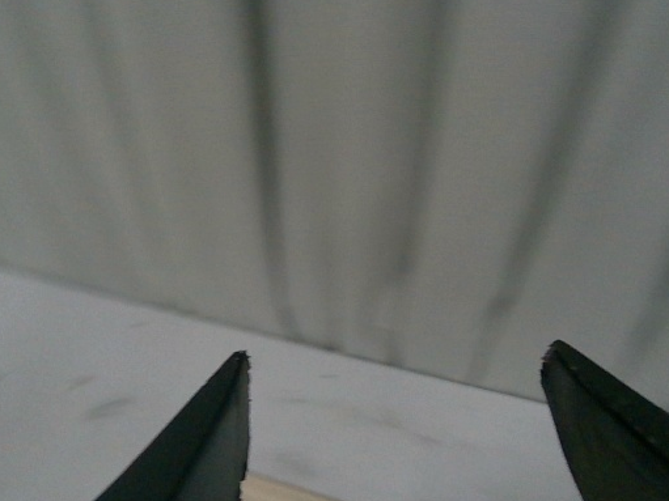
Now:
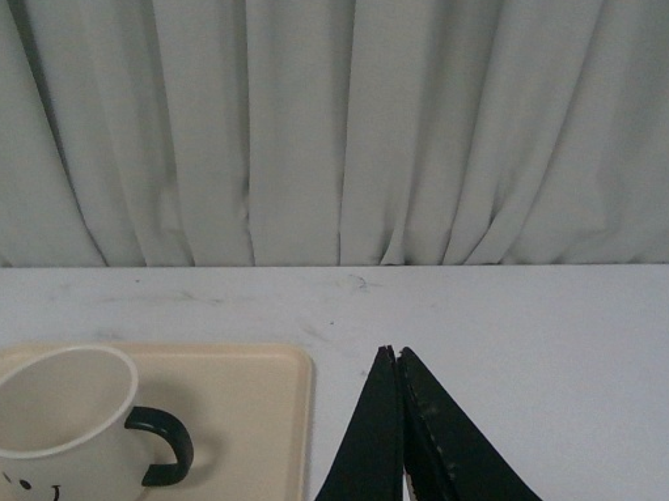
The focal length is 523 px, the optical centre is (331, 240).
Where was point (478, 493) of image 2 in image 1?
on the gripper
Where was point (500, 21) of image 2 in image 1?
out of view
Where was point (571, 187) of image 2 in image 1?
out of view
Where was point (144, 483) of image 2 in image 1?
out of view
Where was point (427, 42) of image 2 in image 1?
out of view
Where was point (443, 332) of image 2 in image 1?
out of view
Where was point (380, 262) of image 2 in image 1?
out of view
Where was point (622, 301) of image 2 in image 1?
out of view
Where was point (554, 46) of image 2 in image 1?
out of view
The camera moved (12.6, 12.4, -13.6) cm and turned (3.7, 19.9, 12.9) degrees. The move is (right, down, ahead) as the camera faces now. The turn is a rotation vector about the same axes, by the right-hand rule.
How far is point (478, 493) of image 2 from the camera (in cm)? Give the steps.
In image 1: it moves with the camera, so can't triangulate
Depth by eye ≈ 6.3 cm
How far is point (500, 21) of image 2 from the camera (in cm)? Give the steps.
In image 1: out of view, so can't triangulate
Depth by eye ≈ 44.6 cm
